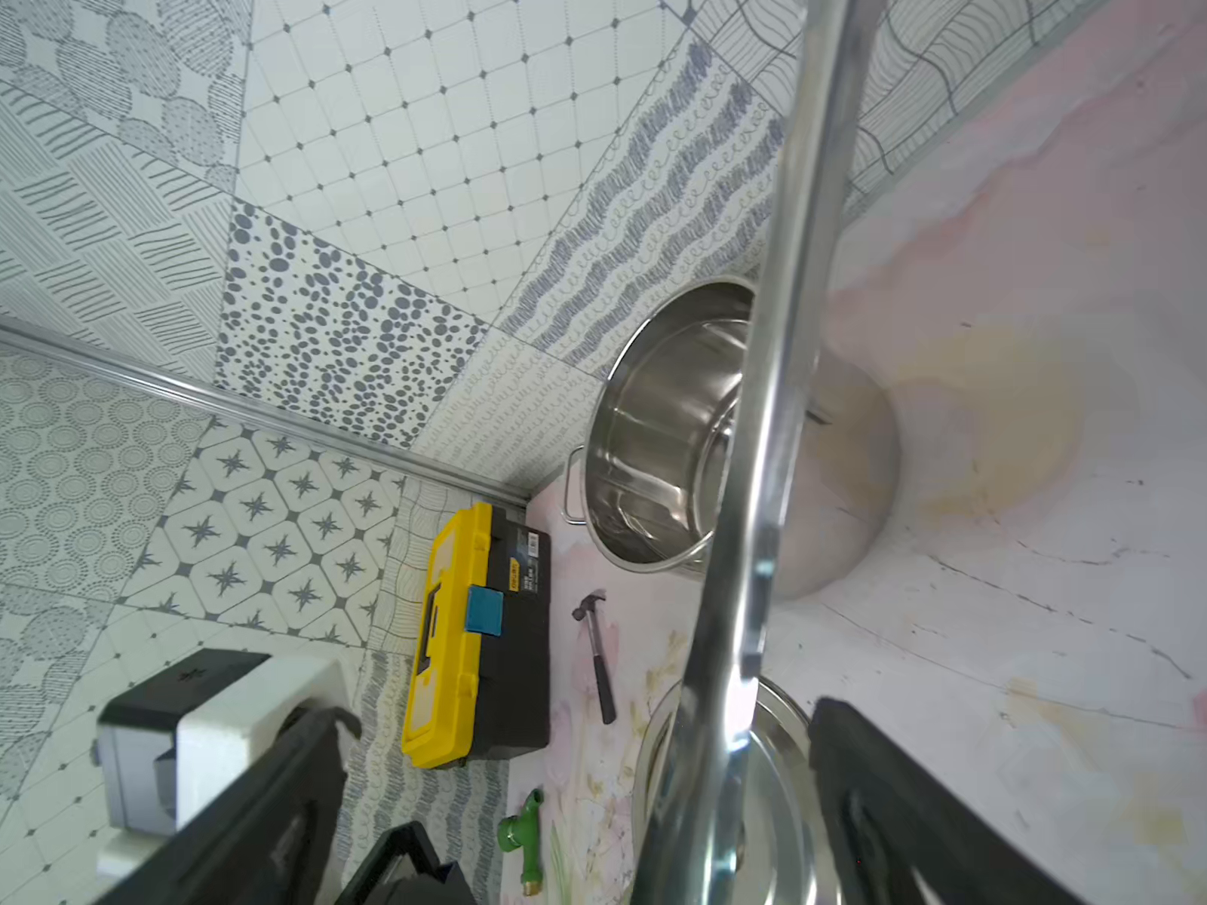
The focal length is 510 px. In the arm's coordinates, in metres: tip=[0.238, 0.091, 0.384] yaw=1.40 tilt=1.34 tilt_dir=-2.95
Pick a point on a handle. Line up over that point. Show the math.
Handle: at (770, 391)
Spot straight below the gripper: (657, 745)
Error right in the picture ≈ 0.056 m
Error up in the picture ≈ 0.039 m
Picture right, in the arm's axes = (cos(yaw), sin(yaw)) = (cos(1.40), sin(1.40)) = (0.170, 0.985)
Picture up, in the arm's axes = (-sin(yaw), cos(yaw)) = (-0.985, 0.170)
Move = error right × picture right + error up × picture up = 0.056 × (0.170, 0.985) + 0.039 × (-0.985, 0.170) = (-0.029, 0.062) m
New position = tip + move = (0.238, 0.091) + (-0.029, 0.062) = (0.209, 0.153) m
Distance to move = √((-0.029)² + 0.062²) = 0.068 m
Lined up before the move (within 0.02 m)? 0.068 ≥ 0.02, so no
